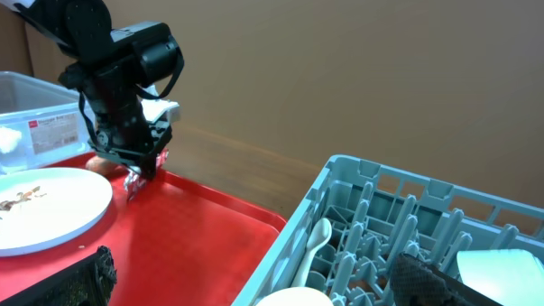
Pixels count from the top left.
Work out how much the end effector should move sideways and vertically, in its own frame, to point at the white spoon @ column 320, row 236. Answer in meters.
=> 0.080 meters to the right and 0.157 meters down
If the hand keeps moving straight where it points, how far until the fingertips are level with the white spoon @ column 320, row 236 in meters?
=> about 0.208 meters
